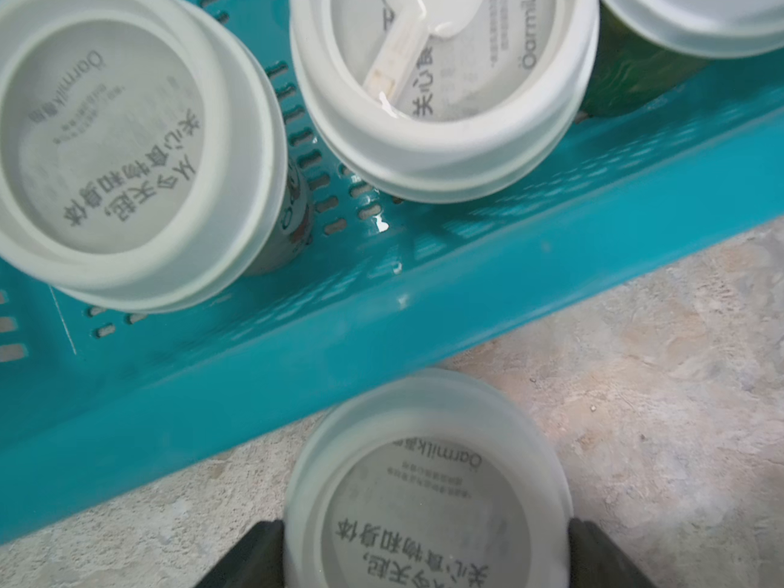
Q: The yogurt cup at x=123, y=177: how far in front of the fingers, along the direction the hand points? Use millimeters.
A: 30 millimetres.
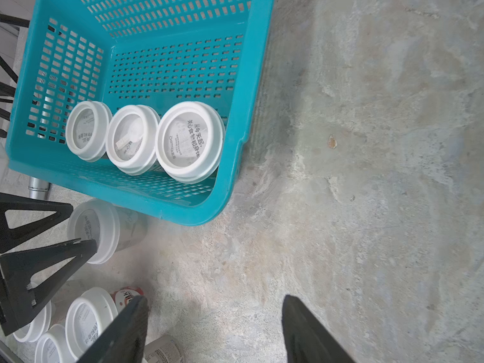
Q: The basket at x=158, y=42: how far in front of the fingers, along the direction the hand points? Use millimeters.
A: 332 millimetres.
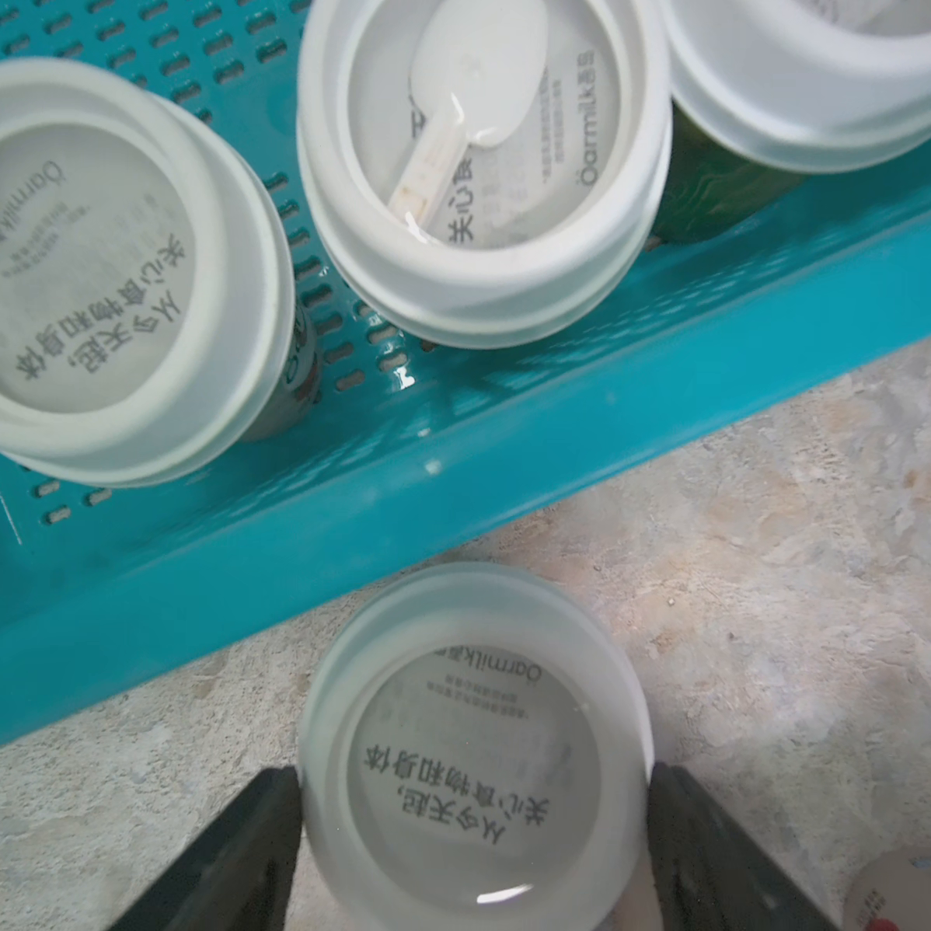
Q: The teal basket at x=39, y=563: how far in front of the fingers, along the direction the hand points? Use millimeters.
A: 77 millimetres.
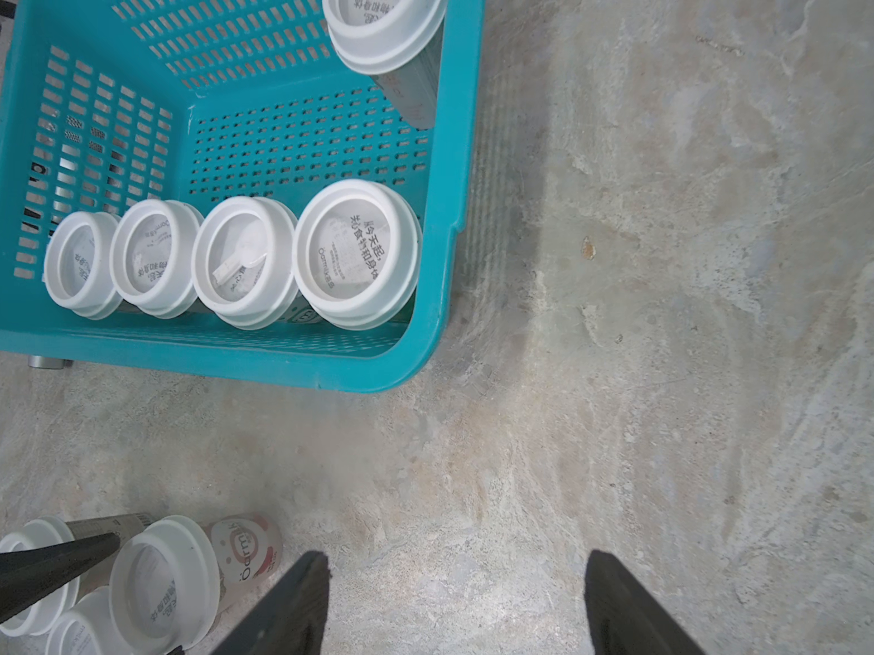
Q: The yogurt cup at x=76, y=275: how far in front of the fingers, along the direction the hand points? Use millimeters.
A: 209 millimetres.
